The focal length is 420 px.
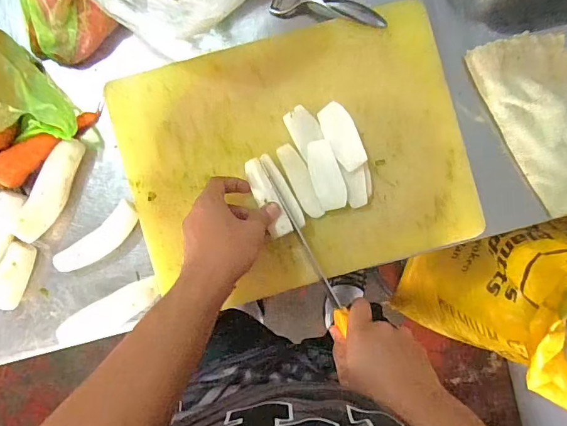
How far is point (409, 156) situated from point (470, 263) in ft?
0.947

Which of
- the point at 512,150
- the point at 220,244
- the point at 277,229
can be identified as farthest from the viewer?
the point at 512,150

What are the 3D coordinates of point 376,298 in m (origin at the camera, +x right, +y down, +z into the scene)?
(0.278, 0.254, 1.260)

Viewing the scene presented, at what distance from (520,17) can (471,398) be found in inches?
46.31

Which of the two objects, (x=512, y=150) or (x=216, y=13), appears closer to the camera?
(x=216, y=13)

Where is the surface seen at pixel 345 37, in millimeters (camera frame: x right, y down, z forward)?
(75, -211, 506)

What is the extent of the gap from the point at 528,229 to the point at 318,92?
38.7 centimetres

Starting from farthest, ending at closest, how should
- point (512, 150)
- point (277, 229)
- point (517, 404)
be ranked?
point (517, 404) > point (512, 150) > point (277, 229)

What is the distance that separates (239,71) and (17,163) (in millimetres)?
282

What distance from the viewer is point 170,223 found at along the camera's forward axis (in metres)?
0.508

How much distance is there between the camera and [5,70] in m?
0.472

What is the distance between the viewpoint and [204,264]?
1.249 feet

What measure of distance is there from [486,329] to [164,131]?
55.8 centimetres

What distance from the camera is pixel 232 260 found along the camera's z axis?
0.391 meters

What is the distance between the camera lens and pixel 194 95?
0.504 meters

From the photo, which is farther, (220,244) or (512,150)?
(512,150)

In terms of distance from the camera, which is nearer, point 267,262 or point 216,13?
point 216,13

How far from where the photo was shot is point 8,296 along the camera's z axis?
50.0cm

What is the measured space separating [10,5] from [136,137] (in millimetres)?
233

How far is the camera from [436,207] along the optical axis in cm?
51.2

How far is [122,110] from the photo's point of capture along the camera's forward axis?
0.493m

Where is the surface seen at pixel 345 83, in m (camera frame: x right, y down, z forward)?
(0.076, -0.158, 0.516)

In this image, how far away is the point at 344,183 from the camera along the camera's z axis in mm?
501
